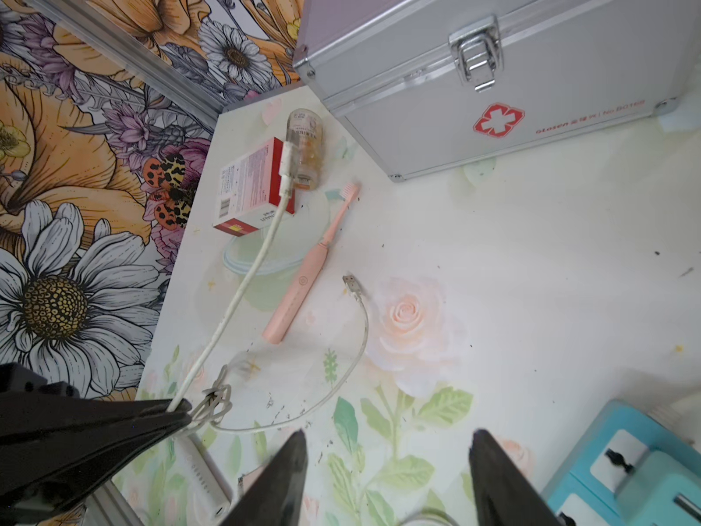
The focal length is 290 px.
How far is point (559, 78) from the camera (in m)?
0.21
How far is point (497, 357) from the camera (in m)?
0.26
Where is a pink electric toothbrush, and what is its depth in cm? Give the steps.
Pixel: (313, 261)
Endpoints: (269, 342), (357, 184)
Apparent size = √((357 - 269)² + (342 - 184)²) = 181 px
True size ≈ 22.3 cm
Depth = focal length · true size / apparent size = 290 · 22.3 / 181 = 35.7 cm
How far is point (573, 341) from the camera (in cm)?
23.7
